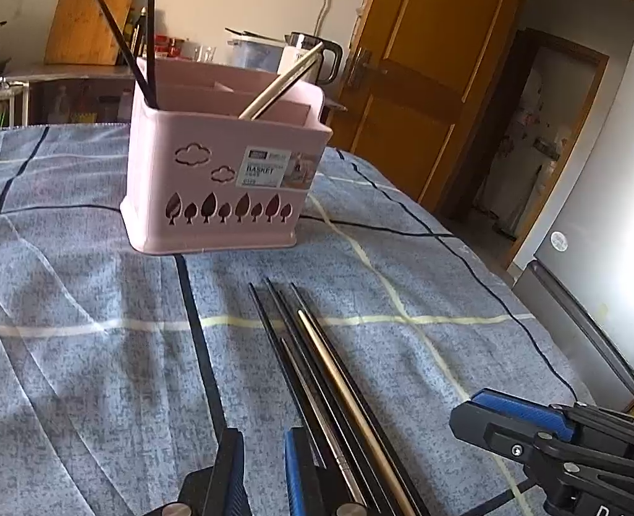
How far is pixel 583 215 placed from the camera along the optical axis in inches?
32.59

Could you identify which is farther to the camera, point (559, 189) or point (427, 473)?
point (559, 189)

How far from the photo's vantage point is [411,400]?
22.6 cm

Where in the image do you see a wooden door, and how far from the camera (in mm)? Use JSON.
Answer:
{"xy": [426, 49], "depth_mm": 1453}

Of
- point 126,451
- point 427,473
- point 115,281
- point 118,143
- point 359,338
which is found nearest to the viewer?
point 126,451

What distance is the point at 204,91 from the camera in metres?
0.27

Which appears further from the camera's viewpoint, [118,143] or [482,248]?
[482,248]

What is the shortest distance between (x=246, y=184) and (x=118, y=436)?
20.2 centimetres

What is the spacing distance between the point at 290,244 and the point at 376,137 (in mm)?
1432

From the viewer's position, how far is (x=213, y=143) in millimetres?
251

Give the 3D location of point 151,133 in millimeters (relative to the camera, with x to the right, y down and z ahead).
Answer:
(-105, -88, 228)

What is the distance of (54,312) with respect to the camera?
186 millimetres

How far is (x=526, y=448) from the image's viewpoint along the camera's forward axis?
129 millimetres

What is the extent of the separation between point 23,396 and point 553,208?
10.064 feet

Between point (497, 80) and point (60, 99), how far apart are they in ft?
6.57

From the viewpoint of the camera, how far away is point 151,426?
0.15 metres

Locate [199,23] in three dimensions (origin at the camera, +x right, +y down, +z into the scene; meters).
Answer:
(-0.445, -1.040, 1.361)

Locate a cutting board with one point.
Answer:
(93, 15)

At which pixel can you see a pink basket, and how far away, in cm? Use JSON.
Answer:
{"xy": [224, 180], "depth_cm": 27.5}

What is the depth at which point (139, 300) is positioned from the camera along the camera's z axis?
8.61 inches
